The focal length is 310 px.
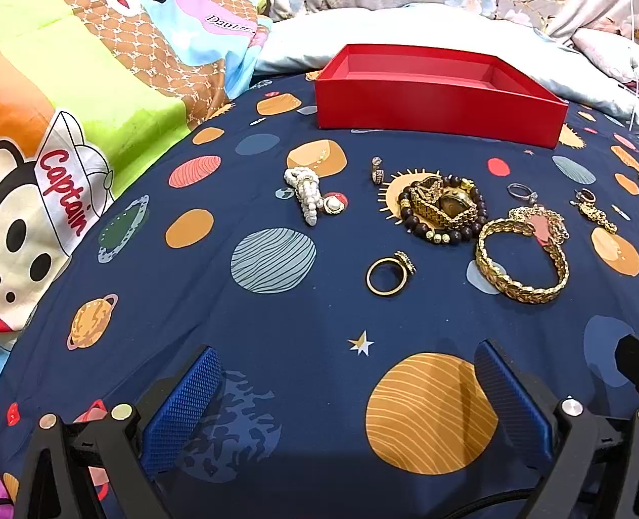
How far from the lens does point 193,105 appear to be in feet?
1.110

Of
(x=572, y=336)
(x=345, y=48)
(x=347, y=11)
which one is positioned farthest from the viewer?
(x=347, y=11)

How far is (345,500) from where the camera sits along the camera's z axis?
87mm

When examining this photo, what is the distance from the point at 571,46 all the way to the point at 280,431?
4.890 feet

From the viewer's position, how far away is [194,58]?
0.396 m

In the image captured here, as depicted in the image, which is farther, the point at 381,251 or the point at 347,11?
the point at 347,11

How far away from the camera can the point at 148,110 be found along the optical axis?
0.889 ft

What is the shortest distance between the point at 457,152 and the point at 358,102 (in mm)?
97

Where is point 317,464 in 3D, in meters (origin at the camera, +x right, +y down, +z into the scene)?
(-0.002, 0.076, 0.097)

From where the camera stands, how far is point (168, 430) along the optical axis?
0.072 m

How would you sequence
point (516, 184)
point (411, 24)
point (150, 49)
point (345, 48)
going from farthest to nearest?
1. point (411, 24)
2. point (345, 48)
3. point (150, 49)
4. point (516, 184)

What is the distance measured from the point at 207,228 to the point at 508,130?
272 mm

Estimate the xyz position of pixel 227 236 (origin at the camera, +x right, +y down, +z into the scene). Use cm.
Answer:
(-5.7, -1.4, 18.7)

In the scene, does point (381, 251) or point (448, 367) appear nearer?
point (448, 367)

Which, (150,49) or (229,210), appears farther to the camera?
(150,49)

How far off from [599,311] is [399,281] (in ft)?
0.397

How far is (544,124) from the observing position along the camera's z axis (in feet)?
0.710

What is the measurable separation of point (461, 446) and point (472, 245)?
0.364 ft

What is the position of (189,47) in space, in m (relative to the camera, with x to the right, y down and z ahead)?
(-0.228, -0.353, 0.401)

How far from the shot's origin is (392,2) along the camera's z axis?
0.881 meters

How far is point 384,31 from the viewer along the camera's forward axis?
22.33 inches

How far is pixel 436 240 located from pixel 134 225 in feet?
0.697

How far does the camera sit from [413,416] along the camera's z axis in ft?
0.349
